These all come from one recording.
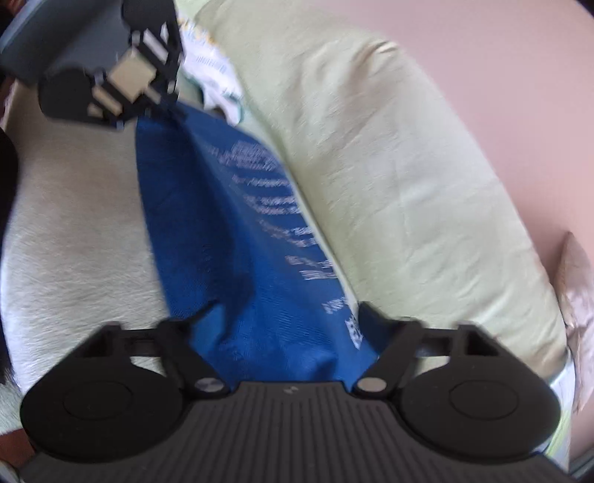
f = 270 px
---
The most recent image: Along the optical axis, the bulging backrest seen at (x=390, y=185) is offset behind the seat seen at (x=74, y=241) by 41.9 centimetres.
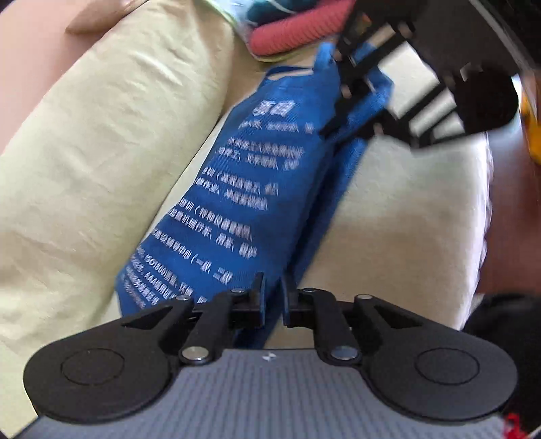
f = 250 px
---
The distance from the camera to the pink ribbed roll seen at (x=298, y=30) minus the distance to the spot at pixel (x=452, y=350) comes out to 49.1 centimetres.
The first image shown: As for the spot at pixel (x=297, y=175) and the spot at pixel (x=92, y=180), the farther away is the spot at pixel (x=297, y=175).
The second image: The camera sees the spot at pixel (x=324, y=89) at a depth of 23.3 centimetres.
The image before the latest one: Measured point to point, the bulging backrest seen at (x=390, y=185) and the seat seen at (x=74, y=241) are 57.5 centimetres apart.
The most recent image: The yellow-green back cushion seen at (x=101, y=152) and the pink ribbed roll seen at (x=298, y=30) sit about 58.6 centimetres from each other.
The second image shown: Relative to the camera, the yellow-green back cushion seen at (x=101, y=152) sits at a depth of 42.5 centimetres.
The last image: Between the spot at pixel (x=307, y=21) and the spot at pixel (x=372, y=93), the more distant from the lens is the spot at pixel (x=307, y=21).
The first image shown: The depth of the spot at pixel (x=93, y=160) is 19.8 centimetres.
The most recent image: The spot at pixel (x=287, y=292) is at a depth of 11.4 centimetres.
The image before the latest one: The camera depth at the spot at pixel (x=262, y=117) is 70.8 centimetres.
